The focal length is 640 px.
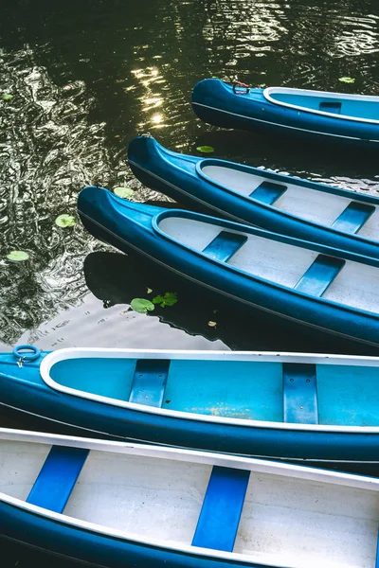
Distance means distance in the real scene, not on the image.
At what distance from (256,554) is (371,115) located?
7.27 metres

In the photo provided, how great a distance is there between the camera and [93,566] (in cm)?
460

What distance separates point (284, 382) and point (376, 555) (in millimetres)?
1555

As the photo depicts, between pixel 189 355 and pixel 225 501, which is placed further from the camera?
pixel 189 355

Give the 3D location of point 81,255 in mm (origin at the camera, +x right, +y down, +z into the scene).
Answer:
(-1365, -364, 8070)

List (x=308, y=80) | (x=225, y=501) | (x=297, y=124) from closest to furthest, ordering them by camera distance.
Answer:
(x=225, y=501), (x=297, y=124), (x=308, y=80)

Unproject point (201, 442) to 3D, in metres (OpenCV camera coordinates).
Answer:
(0.09, 1.26, 5.11)

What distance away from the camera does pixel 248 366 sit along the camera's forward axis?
570 centimetres

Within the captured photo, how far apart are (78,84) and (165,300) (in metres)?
6.13

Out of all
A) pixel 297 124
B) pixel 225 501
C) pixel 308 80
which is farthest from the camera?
pixel 308 80

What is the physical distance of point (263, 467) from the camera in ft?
15.6

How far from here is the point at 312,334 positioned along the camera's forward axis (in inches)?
253

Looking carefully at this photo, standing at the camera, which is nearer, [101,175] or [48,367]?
[48,367]

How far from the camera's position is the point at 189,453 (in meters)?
4.86

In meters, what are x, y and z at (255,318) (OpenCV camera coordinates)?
(0.69, 0.36, 6.75)

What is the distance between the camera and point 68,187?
9.21m

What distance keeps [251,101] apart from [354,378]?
5.31 meters

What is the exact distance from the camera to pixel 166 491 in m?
5.06

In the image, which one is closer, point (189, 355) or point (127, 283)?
point (189, 355)

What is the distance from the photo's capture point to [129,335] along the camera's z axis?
22.7ft

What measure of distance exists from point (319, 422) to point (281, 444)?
22.7 inches

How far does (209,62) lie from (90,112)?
9.35 ft

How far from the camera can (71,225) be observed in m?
8.49
